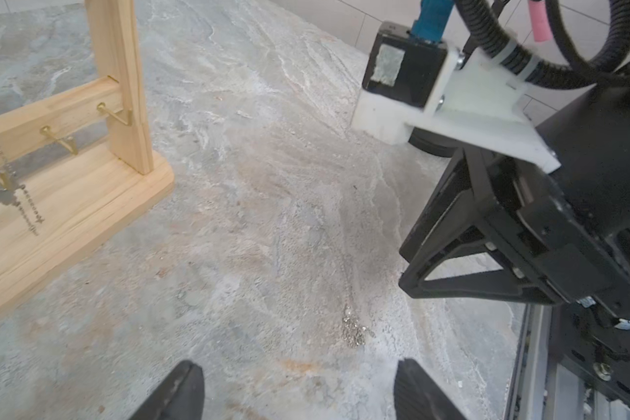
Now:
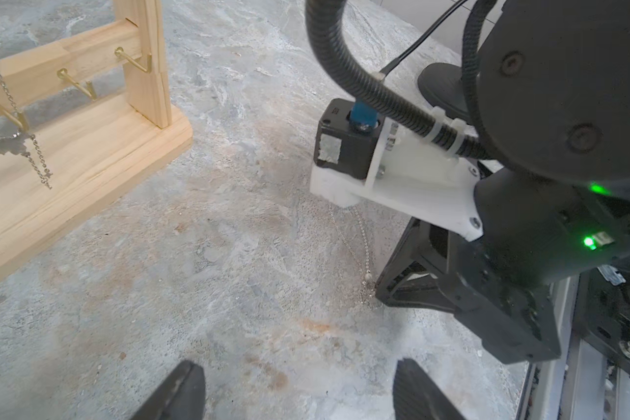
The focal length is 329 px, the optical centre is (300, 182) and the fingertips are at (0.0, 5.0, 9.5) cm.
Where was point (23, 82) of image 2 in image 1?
[10, 140]
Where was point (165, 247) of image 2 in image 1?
[146, 293]
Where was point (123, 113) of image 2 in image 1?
[105, 161]
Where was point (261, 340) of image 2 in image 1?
[243, 383]
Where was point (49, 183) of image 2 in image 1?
[37, 230]
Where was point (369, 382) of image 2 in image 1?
out of view
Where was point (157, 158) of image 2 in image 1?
[140, 203]
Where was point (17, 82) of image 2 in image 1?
[4, 140]
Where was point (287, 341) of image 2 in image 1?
[269, 383]
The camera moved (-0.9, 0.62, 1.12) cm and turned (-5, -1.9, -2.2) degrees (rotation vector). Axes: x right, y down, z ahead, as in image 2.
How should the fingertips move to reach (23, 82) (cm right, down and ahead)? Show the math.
Same point in image 1: (10, 140)
Lens distortion: small, but non-square pixels can throw off triangulation
Depth ≈ 18.5 cm
Right of the camera ≈ -15.5 cm
Down from the camera ≈ -5.3 cm
Offset = (right, down, depth) - fingertips = (-15.5, -5.3, 18.5) - (0.0, 5.0, 9.5) = (-15.5, -10.3, 9.0) cm
If I closed now, would that point be between the fingertips? no
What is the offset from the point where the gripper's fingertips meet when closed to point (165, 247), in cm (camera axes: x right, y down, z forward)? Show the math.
Same point in image 1: (146, 293)
Lens distortion: small
Without the rotation = (146, 293) rotated by (5, 1.9, 2.2) degrees = (159, 255)
Shift in y = 255 - 247 = 8 px, too small to triangulate
Depth ≈ 23.5 cm
Right of the camera ≈ -9.6 cm
Down from the camera ≈ 4.3 cm
Offset = (right, down, depth) - fingertips = (-9.6, 4.3, 23.5) - (0.0, 5.0, 9.5) = (-9.6, -0.7, 14.0) cm
If I closed now, would that point be between the fingertips? no
